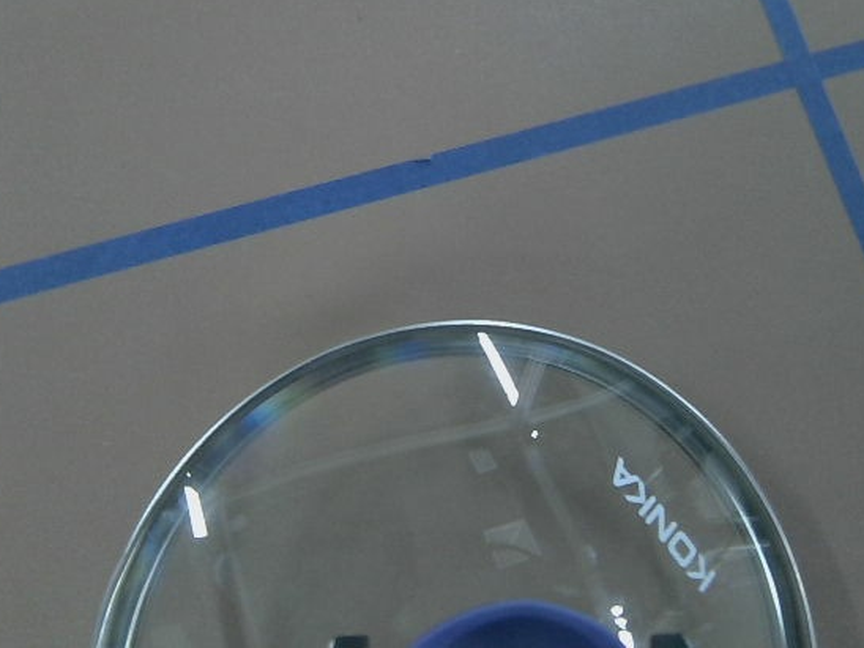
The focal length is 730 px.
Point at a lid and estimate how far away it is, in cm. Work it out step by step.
Position in the image: (464, 478)
Opposite edges: (164, 484), (754, 484)
Apparent size = 754 - 164 = 590 px
Real size ≈ 16.2 cm
Distance from the camera = focal length * real size / apparent size = 730 * 16.2 / 590 = 20.0 cm
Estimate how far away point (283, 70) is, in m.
0.23
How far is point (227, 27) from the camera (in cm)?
23.5
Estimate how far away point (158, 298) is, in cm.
21.9
